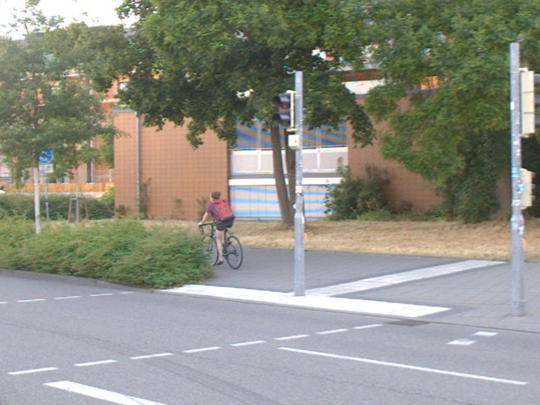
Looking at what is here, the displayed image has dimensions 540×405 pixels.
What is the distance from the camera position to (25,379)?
8.70m

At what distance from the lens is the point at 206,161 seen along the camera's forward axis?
142 ft

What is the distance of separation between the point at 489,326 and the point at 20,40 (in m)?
14.0

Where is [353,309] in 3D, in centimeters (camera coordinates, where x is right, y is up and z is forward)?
(120, -147, 1419)

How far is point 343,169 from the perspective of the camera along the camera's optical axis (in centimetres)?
3855

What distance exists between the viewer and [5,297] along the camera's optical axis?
53.8 feet

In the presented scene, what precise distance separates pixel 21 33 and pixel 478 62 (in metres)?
10.1

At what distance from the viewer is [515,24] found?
21.0 metres

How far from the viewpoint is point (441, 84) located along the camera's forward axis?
21649 mm

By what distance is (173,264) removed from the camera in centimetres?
1821

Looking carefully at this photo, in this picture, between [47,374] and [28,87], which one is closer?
[47,374]

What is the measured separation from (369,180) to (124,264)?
21336mm

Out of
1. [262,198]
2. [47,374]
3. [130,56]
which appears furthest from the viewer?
[262,198]

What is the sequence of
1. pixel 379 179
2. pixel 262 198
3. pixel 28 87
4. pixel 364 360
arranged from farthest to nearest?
1. pixel 262 198
2. pixel 379 179
3. pixel 28 87
4. pixel 364 360

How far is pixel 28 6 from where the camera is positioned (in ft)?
70.9

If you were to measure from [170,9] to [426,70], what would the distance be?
583 centimetres

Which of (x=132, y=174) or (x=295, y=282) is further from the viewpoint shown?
(x=132, y=174)

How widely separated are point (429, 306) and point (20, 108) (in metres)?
11.3

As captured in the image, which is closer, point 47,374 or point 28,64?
point 47,374

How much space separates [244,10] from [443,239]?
7157 millimetres

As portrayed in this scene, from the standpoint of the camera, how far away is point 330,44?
21.8 metres

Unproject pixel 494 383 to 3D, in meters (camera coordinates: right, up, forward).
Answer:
(1.95, -1.50, 8.56)

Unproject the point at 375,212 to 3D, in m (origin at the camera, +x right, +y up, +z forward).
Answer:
(3.95, -0.35, 36.68)
